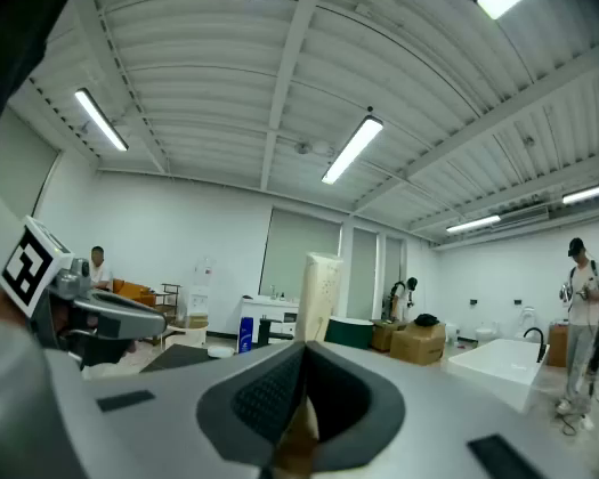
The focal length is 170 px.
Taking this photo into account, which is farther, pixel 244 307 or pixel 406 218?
pixel 406 218

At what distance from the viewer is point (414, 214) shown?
353.3 centimetres

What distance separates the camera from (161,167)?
2561mm

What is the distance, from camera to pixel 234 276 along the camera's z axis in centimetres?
293.5

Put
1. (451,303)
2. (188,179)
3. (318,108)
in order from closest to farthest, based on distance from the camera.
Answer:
(318,108) < (188,179) < (451,303)

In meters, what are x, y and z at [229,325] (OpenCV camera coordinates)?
(-1.241, 1.498, 2.702)

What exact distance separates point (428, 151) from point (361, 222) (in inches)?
88.38

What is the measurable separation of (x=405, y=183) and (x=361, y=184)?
2.685 feet

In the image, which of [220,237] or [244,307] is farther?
[220,237]

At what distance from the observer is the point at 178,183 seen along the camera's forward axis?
299.3 centimetres

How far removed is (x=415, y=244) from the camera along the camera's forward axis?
4.17 metres

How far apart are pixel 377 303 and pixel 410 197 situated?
2.43 metres

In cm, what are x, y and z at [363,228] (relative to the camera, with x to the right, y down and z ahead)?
(149.7, -26.9, 391.1)

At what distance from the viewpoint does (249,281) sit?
2.99 meters

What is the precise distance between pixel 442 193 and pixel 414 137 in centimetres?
147.3

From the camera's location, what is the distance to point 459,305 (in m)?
3.21

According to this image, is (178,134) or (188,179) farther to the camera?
(188,179)

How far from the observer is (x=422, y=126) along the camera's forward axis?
1.53 m

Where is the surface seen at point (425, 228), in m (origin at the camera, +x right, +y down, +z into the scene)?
(2.982, -0.311, 3.574)

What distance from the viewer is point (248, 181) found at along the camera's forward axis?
124.87 inches

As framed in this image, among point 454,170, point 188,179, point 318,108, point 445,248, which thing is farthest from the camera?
point 445,248

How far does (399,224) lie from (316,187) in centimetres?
230.6

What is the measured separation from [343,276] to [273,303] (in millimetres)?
1693
